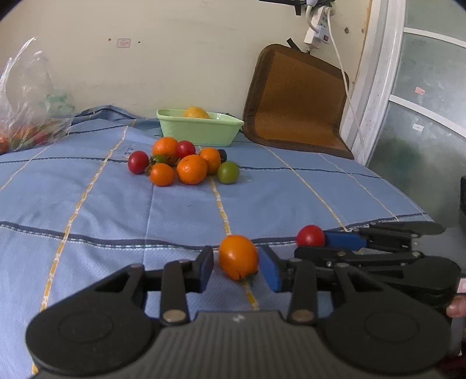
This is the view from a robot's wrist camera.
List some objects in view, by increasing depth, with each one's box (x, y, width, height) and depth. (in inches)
red tomato: [296, 225, 30, 22]; 7.5 in
red tomato: [128, 151, 21, 24]; 9.8 in
green lime: [150, 154, 18, 10]; 10.2 in
green lime: [217, 161, 23, 23]; 10.7 in
red tomato: [176, 141, 20, 18]; 10.8 in
light green plastic basket: [157, 109, 87, 38]; 15.3 in
white power strip: [304, 6, 26, 44]; 16.7 in
brown seat cushion: [243, 44, 111, 115]; 22.6 in

